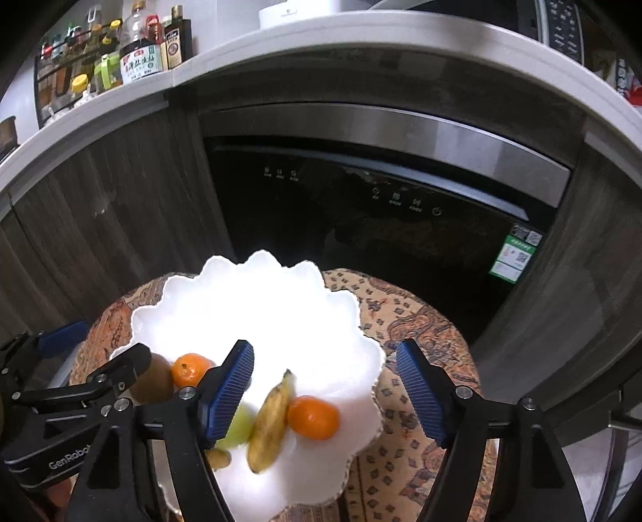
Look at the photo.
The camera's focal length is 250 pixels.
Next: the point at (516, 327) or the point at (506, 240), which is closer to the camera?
point at (506, 240)
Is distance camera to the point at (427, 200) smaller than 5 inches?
Nope
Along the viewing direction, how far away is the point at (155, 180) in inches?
15.2
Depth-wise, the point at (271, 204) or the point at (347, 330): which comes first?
point at (347, 330)
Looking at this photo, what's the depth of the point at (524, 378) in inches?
14.2
